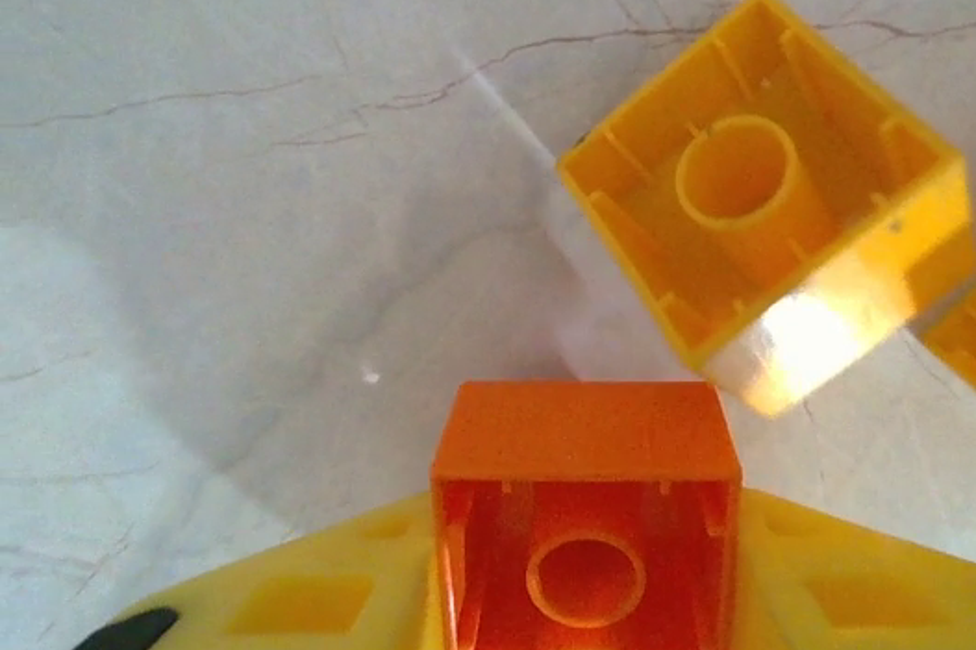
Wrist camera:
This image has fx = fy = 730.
Is the breadth of the yellow lego near (782, 213) smaller than 2 inches?
=> yes
Estimate the camera's range to the yellow lego near (782, 213). Use inches. A rough figure will do.
=> 3 inches
